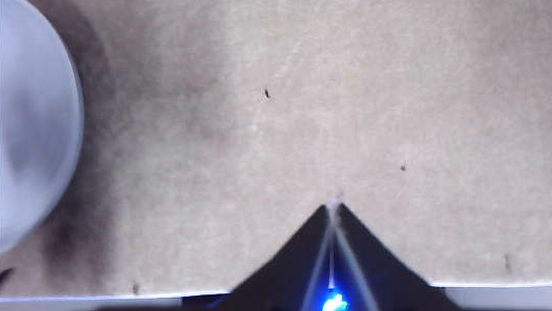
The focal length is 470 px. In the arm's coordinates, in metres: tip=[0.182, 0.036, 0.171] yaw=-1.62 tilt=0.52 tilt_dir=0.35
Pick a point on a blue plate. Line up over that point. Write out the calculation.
Blue plate: pixel (26, 128)
Where the gripper would land: (387, 194)
Offset right in the picture ~ -0.267 m
Offset up in the picture ~ 0.043 m
Picture right, in the arm's axes = (cos(yaw), sin(yaw)) = (cos(-1.62), sin(-1.62)) = (-0.049, -0.999)
Picture up, in the arm's axes = (-sin(yaw), cos(yaw)) = (0.999, -0.049)
Move = offset right * picture right + offset up * picture up = -0.267 * (-0.049, -0.999) + 0.043 * (0.999, -0.049) = (0.056, 0.265) m
Goal = tip + move = (0.182, 0.036) + (0.056, 0.265) = (0.238, 0.301) m
Length of the move = sqrt(0.056**2 + 0.265**2) = 0.271 m
Lined up before moving (within 0.02 m)? 0.271 >= 0.02, so no
